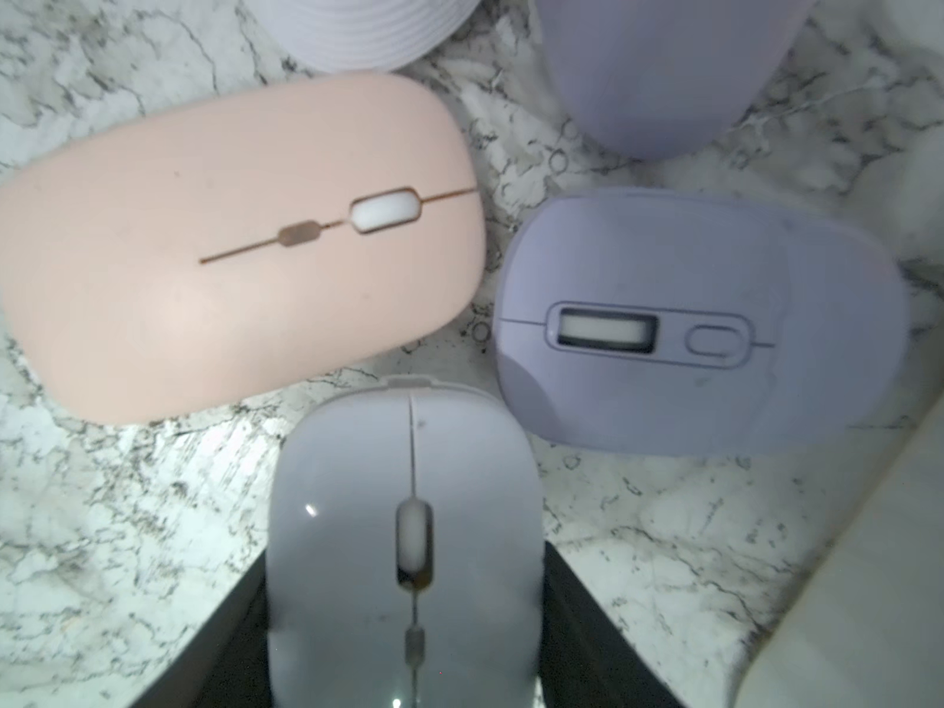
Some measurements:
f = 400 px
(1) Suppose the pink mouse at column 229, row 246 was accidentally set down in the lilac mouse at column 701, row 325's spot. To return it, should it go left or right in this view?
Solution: left
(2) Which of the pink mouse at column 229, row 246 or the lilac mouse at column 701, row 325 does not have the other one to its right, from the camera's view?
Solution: the lilac mouse
